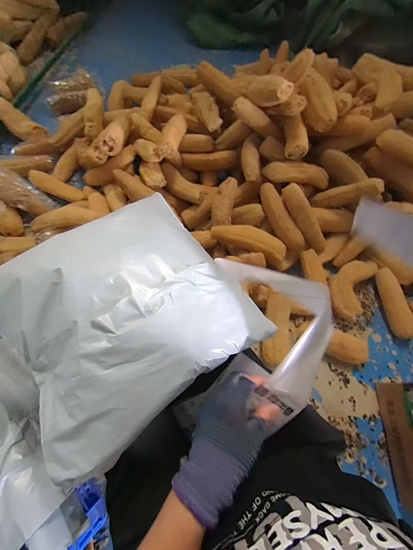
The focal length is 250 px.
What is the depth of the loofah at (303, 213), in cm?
82.5
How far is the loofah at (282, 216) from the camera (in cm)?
82.5
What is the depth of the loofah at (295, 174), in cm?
88.2
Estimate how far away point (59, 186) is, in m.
0.96
